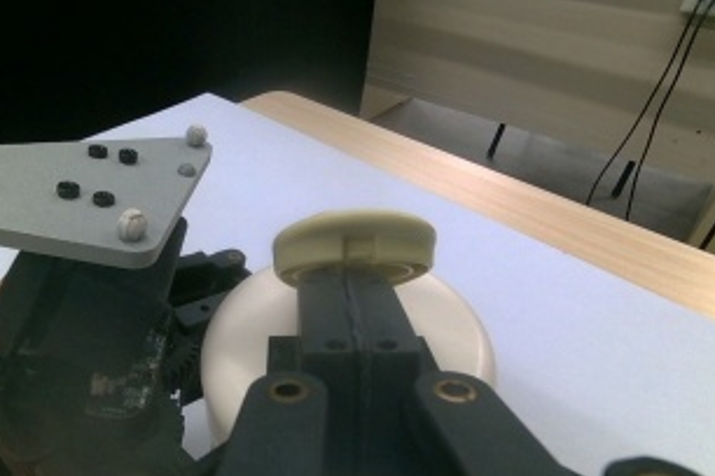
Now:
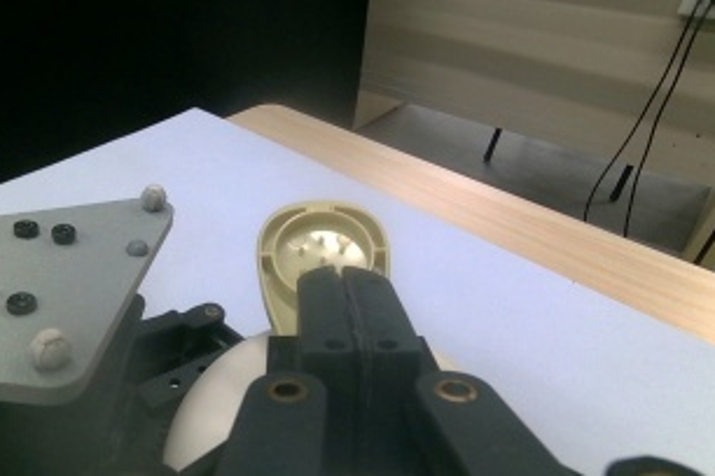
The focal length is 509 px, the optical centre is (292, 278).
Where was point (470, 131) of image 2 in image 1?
[474, 127]
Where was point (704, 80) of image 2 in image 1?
[705, 77]
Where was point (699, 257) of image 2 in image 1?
[702, 247]
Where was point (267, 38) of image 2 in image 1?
[275, 30]
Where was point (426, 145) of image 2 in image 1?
[430, 140]
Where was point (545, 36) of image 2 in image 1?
[549, 31]
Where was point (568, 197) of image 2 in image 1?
[570, 192]
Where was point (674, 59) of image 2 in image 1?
[675, 56]
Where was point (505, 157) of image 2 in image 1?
[509, 153]
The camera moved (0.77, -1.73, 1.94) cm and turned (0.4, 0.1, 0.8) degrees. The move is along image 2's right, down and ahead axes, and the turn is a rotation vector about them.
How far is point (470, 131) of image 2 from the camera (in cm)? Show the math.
In image 1: (474, 127)
Lens distortion: small
Without the rotation = (474, 127) rotated by (-0.4, -0.1, -0.8) degrees = (471, 128)
Shift in y = 128 − 131 = -3 px, too small to triangulate
Depth by eye ≈ 185.3 cm
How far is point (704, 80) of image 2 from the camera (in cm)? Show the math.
In image 1: (705, 77)
Lens distortion: small
Without the rotation = (705, 77) rotated by (-0.4, -0.1, -0.8) degrees = (700, 76)
Shift in x = 700 − 704 = -4 px, too small to triangulate
Depth by eye ≈ 106.3 cm
